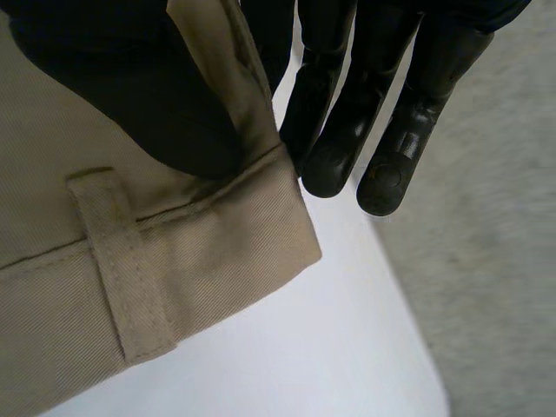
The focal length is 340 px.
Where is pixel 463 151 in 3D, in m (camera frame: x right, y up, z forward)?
(0.298, 0.085, 0.537)

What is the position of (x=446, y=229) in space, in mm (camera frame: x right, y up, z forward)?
(285, -40, 568)

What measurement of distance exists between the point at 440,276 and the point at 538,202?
18.4 centimetres

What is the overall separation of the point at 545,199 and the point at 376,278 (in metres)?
0.27

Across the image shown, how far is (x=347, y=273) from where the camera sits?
45.9 centimetres

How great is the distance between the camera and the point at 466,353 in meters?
0.58

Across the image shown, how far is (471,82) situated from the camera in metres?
0.52

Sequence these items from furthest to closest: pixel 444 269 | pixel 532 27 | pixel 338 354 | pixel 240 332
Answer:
pixel 444 269, pixel 532 27, pixel 338 354, pixel 240 332

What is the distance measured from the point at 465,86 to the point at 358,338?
1.341 ft

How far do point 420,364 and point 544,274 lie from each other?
0.23m

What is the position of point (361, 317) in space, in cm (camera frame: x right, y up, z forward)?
(11.2, -14.5, 44.2)

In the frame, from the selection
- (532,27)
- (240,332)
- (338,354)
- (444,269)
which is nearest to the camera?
(240,332)

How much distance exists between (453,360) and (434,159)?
1.162 ft

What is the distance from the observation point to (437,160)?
55.7 cm

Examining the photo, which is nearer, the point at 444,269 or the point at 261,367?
the point at 261,367

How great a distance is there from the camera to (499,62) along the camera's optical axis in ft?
1.63

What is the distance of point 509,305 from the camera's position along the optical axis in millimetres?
539

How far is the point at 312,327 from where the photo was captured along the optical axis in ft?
1.15

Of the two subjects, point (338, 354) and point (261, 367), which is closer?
point (261, 367)

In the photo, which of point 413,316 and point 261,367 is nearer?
point 261,367

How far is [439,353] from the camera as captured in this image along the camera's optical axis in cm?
60.6

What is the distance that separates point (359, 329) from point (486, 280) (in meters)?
0.27

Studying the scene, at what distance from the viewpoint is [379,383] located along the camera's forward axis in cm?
42.9
